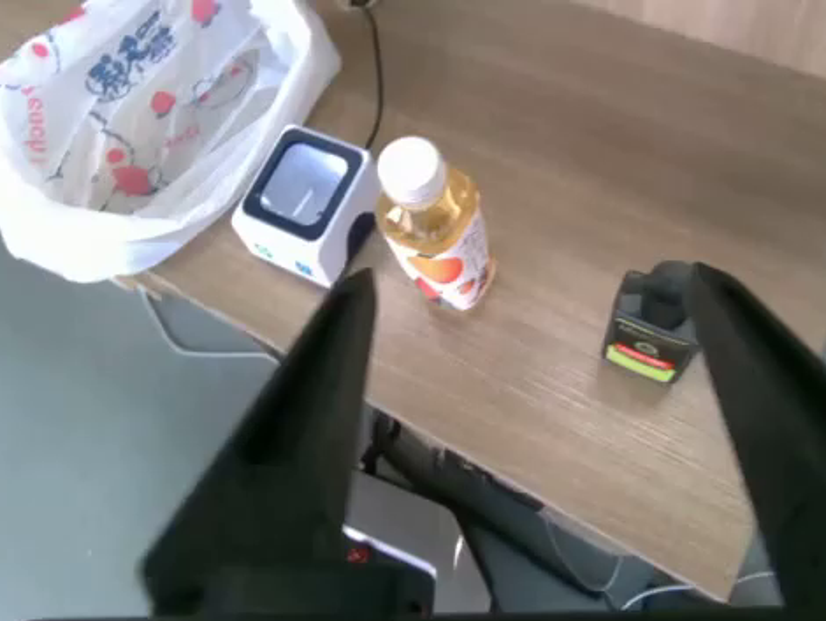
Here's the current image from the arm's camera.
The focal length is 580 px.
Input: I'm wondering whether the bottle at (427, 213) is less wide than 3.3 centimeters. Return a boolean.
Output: false
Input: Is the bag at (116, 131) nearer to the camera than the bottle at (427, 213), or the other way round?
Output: the bottle
